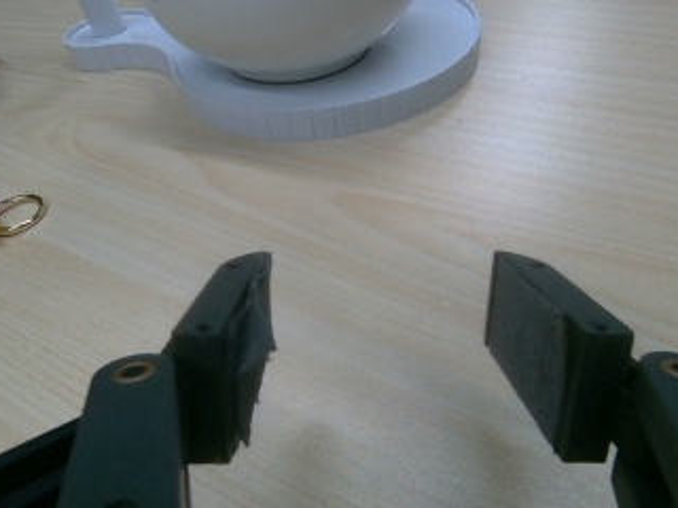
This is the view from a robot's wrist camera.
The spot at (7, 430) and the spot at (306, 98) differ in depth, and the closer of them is the spot at (7, 430).
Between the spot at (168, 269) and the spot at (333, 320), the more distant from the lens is the spot at (168, 269).
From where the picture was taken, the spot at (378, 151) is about 19.2 cm away.
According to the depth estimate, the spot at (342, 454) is 10.9 cm from the camera.
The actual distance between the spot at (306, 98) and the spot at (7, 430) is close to 15.9 cm.
